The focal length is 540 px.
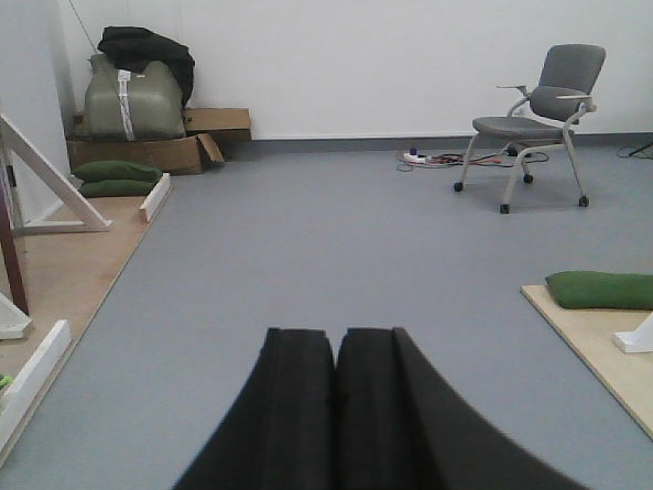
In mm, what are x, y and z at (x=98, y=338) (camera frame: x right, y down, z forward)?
(-726, 298, 1777)

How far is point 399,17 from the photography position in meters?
3.77

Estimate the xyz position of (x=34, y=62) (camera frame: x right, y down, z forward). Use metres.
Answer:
(-1.433, -0.901, 2.690)

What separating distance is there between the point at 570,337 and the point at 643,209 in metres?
1.56

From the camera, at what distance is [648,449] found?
4.307ft

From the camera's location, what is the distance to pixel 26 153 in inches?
95.54

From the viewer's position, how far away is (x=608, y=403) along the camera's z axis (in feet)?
4.81

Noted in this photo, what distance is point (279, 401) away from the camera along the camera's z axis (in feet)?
0.33

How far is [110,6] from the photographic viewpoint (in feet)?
11.97

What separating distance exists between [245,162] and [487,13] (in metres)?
2.01

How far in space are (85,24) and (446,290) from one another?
122.73 inches

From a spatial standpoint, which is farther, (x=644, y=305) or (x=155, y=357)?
(x=644, y=305)

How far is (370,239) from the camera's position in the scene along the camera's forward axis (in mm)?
2528

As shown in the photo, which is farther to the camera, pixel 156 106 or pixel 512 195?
pixel 156 106

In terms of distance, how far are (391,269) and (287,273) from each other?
423 mm

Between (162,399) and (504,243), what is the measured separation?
1.64m

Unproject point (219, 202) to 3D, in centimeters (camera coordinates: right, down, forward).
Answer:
(-59.4, -24.0, 303.7)

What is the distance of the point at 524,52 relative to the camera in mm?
3923

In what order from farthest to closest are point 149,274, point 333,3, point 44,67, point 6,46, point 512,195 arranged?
point 333,3 > point 512,195 > point 44,67 > point 6,46 > point 149,274

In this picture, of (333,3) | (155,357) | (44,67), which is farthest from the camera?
(333,3)

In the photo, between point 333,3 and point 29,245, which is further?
point 333,3

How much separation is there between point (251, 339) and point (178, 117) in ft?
7.14

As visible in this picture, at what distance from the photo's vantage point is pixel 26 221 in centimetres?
259.0
